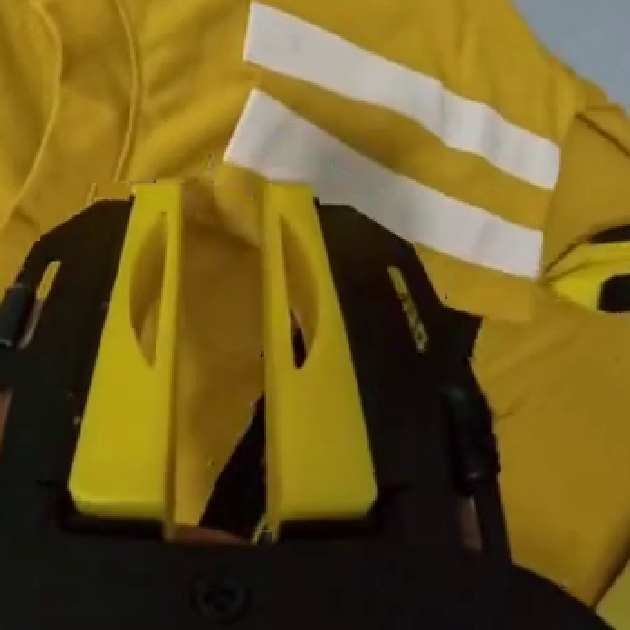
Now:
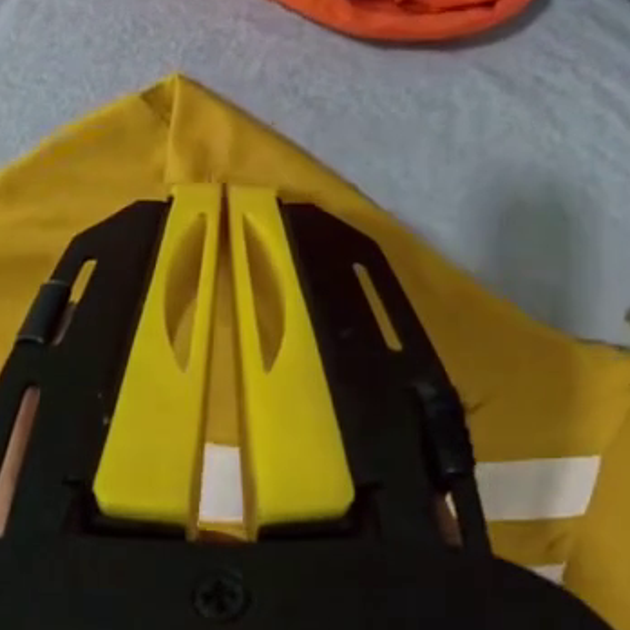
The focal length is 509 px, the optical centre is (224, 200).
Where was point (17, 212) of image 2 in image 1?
out of view
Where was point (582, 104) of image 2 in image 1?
out of view
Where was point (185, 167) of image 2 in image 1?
out of view
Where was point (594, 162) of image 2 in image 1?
out of view
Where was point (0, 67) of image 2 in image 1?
out of view
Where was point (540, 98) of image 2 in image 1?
out of view
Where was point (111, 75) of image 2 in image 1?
out of view
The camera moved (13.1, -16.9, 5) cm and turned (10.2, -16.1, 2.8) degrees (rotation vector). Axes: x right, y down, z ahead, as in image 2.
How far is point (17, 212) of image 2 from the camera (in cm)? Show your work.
Match in image 1: out of view, so can't triangulate
Depth ≈ 20.6 cm
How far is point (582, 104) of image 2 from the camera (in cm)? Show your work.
Match in image 1: out of view, so can't triangulate
Depth ≈ 27.6 cm
